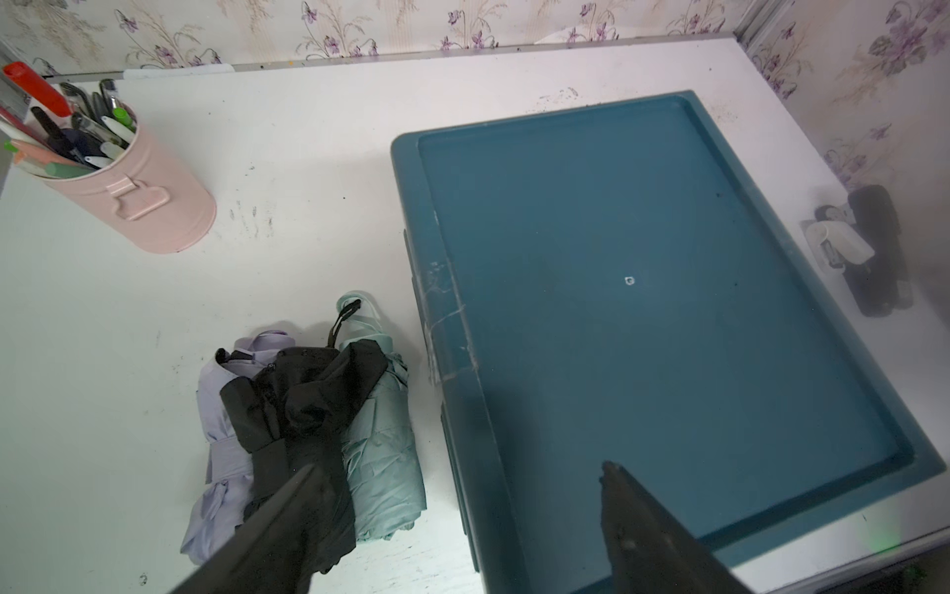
With respect to the gripper, is the pink cup at pixel (143, 194) located on the left or on the right?
left
Advance the TCP 20 cm along its approach direction: would it remain short of the pink cup at pixel (143, 194)? Write 1 for yes and 0 for no.
1
The pink cup at pixel (143, 194): how far above or below the gripper axis, as the wrist camera sees it?
up: 2.4 cm
